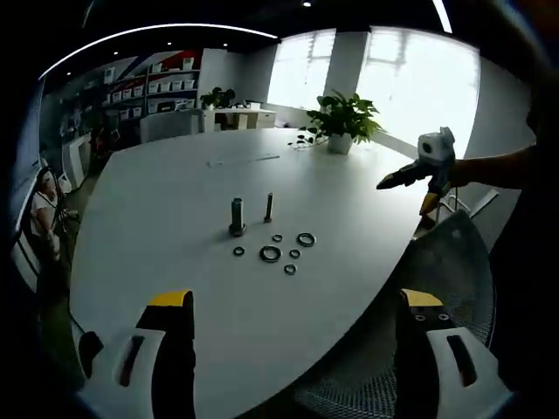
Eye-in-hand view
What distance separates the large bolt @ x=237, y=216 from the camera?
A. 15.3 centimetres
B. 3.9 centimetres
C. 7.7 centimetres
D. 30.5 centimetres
D.

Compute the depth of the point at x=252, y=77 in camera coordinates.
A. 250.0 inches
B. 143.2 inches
B.

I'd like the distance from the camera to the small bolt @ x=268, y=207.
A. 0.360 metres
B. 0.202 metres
A.

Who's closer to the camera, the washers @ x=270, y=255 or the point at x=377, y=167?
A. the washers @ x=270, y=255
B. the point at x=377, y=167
A.

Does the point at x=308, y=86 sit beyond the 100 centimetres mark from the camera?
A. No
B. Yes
B.

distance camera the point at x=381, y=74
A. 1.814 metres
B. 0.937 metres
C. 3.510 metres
A.

